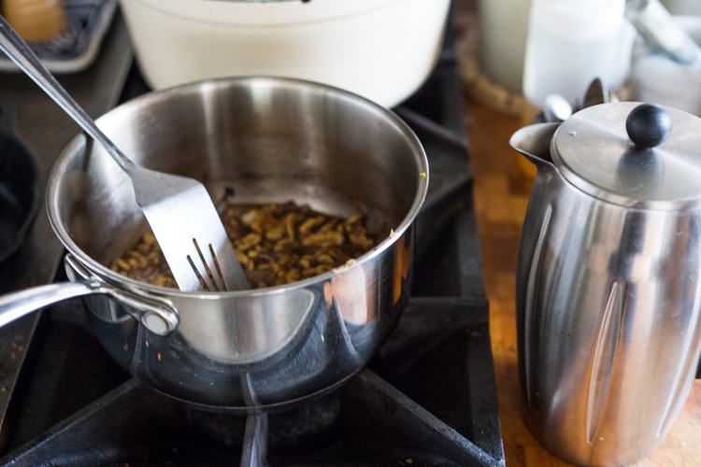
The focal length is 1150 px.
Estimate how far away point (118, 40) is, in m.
0.811
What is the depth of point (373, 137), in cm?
62.3
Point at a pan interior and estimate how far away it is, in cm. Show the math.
Location: (239, 157)
Endpoints: (51, 176), (416, 143)
Span in the image = √((416 − 51)² + (176 − 143)²) = 366 px
Physical span ≈ 20.5 cm
Distance = focal length × physical span / span in the image = 1150 × 20.5 / 366 = 64.4 cm
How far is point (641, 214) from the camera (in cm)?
47.2
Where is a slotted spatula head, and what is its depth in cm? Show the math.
Location: (188, 231)
Endpoints: (138, 165), (228, 290)
Span in the image = √((228 − 138)² + (290 − 165)²) = 154 px
Physical span ≈ 7.8 cm
Distance = focal length × physical span / span in the image = 1150 × 7.8 / 154 = 58.2 cm
